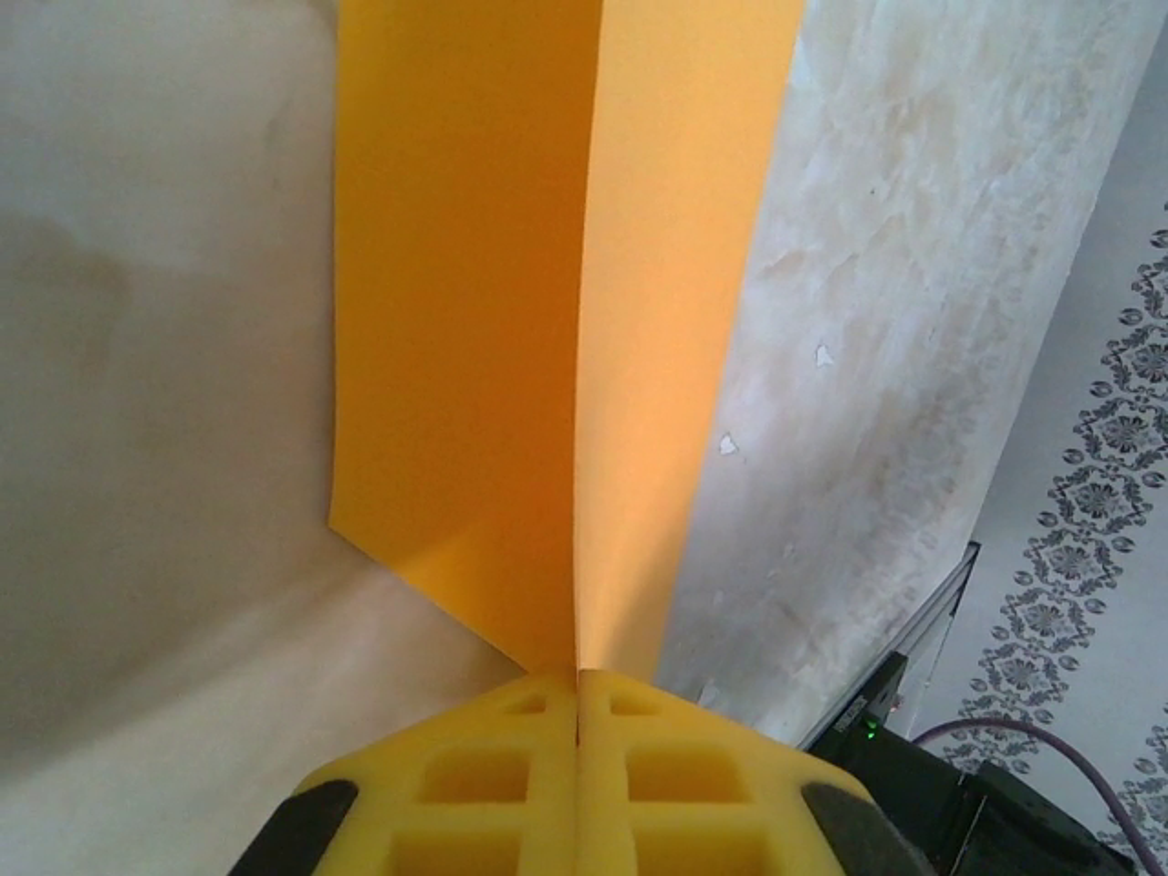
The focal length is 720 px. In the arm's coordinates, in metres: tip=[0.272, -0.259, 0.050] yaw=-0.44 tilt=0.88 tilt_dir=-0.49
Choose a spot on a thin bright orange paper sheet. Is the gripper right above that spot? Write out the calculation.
Thin bright orange paper sheet: at (553, 163)
Spot straight below the gripper: (404, 591)
Error right in the image ≈ 0.005 m
Error up in the image ≈ 0.065 m
Image right, in the arm's axes = (cos(yaw), sin(yaw)) = (cos(-0.44), sin(-0.44)) = (0.905, -0.426)
Image up, in the arm's axes = (-sin(yaw), cos(yaw)) = (0.426, 0.905)
Move = error right × image right + error up × image up = 0.005 × (0.905, -0.426) + 0.065 × (0.426, 0.905) = (0.032, 0.057) m
New position = tip + move = (0.272, -0.259) + (0.032, 0.057) = (0.304, -0.202) m
Distance to move = √(0.032² + 0.057²) = 0.065 m
Lined up (within 0.02 m)? 0.065 ≥ 0.02, so no
